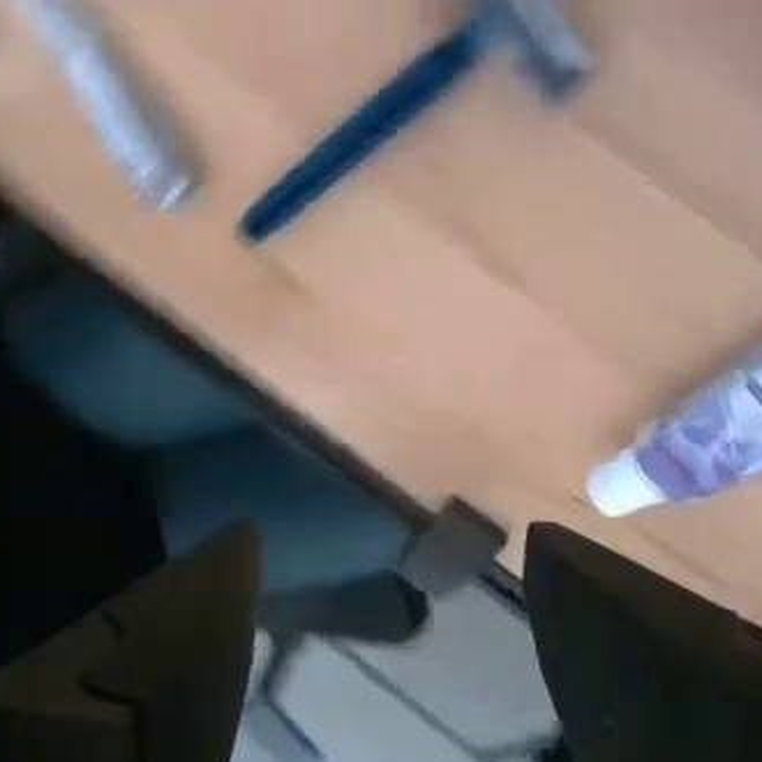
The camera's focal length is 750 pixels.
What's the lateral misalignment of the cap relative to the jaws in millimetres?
69 mm right
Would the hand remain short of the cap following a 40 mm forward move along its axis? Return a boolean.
true
